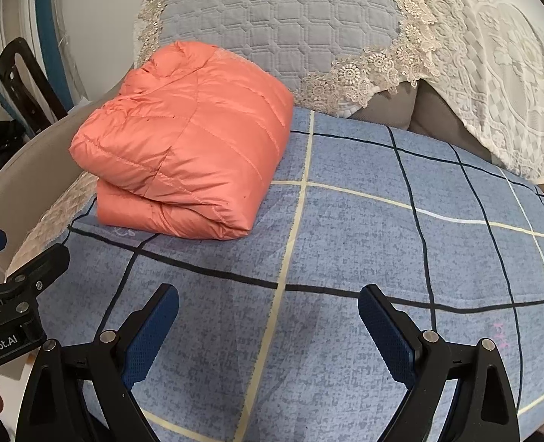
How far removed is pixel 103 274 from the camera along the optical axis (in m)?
0.204

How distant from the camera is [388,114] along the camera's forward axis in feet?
1.390

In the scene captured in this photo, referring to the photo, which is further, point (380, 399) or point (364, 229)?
point (364, 229)

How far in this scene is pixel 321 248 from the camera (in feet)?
0.775

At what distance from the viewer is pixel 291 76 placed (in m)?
0.412

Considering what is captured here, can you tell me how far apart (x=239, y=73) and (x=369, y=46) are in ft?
0.938

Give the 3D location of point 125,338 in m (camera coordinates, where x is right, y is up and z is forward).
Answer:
(-0.051, -0.041, 0.063)

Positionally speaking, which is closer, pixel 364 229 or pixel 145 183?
pixel 145 183

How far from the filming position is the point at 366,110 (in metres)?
0.423

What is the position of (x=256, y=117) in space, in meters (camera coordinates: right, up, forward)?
(-0.018, 0.123, 0.257)

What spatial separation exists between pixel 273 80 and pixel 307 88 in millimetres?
110

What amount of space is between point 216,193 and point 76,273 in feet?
0.659

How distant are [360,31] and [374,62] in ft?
0.239

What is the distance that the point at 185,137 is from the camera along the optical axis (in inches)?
7.68

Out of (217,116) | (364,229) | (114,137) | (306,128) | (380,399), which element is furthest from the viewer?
(306,128)

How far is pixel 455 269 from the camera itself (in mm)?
214

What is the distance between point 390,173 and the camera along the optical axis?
32.4cm

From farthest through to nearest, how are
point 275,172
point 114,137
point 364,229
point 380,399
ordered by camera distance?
point 275,172 → point 364,229 → point 114,137 → point 380,399

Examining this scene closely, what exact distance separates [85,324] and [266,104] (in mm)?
338

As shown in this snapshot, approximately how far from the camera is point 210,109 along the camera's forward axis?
22.3 cm

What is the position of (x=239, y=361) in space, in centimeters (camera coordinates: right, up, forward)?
(-2.6, -11.4, 16.4)

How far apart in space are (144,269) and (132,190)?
0.083 m
